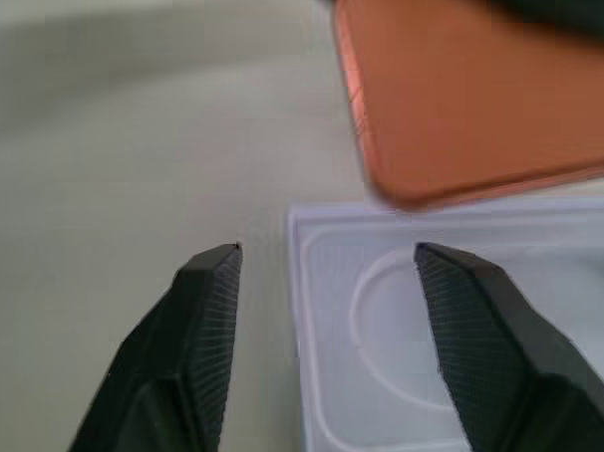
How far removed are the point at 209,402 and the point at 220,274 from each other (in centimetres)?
2.4

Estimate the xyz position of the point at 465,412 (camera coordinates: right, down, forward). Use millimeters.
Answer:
(31, 35, 74)

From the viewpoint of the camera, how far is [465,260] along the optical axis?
3.17 inches

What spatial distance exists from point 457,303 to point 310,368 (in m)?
0.08

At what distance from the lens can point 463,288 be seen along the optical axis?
7.5 cm

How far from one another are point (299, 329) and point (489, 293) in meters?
0.09

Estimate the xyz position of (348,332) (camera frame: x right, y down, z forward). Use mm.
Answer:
(18, 40, 149)

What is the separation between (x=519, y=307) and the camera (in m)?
0.07

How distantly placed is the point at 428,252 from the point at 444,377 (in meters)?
0.03

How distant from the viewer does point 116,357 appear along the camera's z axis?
0.206 feet

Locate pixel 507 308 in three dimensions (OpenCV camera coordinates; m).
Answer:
(0.035, 0.014, 0.066)

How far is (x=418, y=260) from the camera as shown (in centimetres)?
10.0

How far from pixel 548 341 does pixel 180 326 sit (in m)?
0.06

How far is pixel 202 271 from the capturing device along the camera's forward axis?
2.98 inches

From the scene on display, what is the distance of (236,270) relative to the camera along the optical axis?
0.10m

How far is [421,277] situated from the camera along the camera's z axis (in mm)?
99

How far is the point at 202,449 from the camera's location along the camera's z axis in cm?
6.5
